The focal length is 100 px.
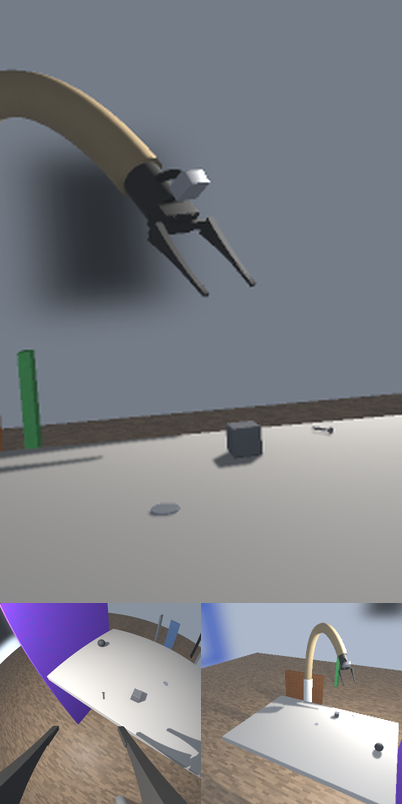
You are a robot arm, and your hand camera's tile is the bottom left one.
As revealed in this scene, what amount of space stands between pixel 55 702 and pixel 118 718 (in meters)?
1.209

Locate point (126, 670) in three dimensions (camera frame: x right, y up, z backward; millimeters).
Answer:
(112, 139, -407)

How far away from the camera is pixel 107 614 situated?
0.552 metres

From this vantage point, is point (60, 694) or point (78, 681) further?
point (60, 694)

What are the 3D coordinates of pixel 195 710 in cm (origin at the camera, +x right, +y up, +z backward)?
(40.5, -2.8, -30.2)

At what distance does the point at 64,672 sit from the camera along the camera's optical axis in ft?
1.384

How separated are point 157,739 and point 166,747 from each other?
0.046 metres

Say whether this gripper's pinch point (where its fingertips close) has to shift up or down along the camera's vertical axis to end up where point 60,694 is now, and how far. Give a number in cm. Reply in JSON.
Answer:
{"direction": "up", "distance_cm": 9.4}

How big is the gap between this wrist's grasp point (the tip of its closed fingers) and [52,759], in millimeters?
1144

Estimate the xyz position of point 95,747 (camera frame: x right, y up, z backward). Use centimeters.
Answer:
(-4.3, -46.6, -102.3)

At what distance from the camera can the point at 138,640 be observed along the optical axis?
1.780 feet

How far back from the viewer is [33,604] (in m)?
0.193

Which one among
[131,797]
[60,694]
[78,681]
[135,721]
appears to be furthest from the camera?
[131,797]

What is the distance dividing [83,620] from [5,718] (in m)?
1.889

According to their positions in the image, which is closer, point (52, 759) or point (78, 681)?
point (78, 681)

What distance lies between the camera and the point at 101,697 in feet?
1.146

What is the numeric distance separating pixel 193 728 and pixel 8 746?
6.383 feet

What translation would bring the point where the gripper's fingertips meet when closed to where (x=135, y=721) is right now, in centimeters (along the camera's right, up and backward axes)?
(12.5, -2.2, -17.0)

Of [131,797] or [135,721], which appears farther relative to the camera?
[131,797]

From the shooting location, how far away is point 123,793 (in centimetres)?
75.8

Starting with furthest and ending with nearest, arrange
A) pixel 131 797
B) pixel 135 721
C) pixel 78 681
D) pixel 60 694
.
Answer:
pixel 131 797 → pixel 60 694 → pixel 78 681 → pixel 135 721

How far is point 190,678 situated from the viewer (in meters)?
0.381

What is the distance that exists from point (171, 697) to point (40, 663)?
0.585m

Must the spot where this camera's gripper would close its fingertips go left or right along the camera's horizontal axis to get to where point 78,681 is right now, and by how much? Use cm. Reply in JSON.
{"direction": "left", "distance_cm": 6.9}

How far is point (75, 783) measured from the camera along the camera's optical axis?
2.717 feet

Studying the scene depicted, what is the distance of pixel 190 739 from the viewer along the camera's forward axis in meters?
0.253

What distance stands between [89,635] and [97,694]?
0.454m
